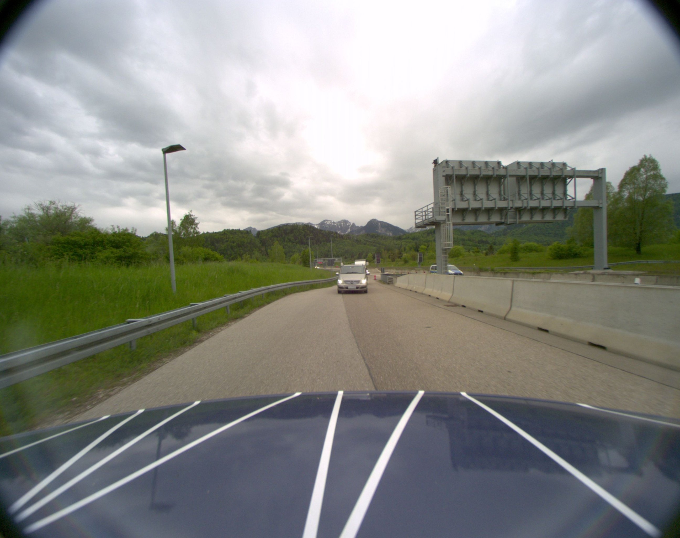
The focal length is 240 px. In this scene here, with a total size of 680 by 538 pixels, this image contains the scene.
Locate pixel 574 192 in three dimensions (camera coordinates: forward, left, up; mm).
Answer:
(19599, -19175, 6518)

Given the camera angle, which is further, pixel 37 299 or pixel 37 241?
pixel 37 241

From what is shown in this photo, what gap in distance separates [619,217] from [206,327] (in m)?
57.1

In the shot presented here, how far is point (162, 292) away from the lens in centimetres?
844

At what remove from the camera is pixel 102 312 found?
6318mm

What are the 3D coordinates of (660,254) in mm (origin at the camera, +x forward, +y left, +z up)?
(34831, -46506, 2429)

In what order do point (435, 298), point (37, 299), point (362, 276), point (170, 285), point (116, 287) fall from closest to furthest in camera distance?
1. point (37, 299)
2. point (116, 287)
3. point (170, 285)
4. point (435, 298)
5. point (362, 276)

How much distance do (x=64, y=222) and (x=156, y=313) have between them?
39.4ft

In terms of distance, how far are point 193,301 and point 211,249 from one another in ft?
72.8

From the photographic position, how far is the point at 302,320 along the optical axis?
786cm

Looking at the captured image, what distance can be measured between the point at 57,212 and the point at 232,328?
1487 cm

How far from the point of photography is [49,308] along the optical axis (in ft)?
17.9

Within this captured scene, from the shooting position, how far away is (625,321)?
4026mm

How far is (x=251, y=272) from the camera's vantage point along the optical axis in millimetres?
19995

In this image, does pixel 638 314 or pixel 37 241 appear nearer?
pixel 638 314

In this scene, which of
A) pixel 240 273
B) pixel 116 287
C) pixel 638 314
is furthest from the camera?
pixel 240 273

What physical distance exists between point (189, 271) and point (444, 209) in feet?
59.6

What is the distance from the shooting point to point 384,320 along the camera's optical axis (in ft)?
24.4

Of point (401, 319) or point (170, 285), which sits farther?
point (170, 285)

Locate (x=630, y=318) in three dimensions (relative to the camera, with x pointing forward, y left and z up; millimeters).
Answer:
(3972, -4804, -776)

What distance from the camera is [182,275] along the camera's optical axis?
13.3 metres

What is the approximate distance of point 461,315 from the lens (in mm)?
8177

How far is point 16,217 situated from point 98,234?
3940mm
